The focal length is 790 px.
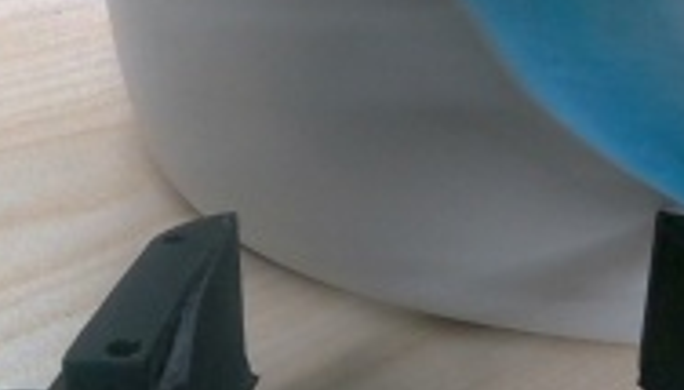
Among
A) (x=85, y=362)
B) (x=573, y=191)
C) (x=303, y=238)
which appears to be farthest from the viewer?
(x=303, y=238)

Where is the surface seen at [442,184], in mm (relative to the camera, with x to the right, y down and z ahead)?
(13, -1, 103)

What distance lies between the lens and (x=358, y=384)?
140 mm

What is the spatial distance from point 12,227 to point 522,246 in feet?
0.306

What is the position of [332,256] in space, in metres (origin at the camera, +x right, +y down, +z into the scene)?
(-0.001, 0.010, 0.131)

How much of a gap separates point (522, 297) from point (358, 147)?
41mm

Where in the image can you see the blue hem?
(616,41)

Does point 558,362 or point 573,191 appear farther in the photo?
point 558,362

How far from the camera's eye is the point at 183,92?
0.115 metres

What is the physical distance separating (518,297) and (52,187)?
0.294 ft

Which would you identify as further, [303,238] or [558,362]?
[558,362]

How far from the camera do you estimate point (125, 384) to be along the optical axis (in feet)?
0.230

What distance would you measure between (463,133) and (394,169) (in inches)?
0.46

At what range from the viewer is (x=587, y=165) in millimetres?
96

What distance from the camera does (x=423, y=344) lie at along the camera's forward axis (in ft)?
0.482

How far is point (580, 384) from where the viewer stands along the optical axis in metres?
0.147

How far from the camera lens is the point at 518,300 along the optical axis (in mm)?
125

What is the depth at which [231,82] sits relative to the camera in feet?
0.339
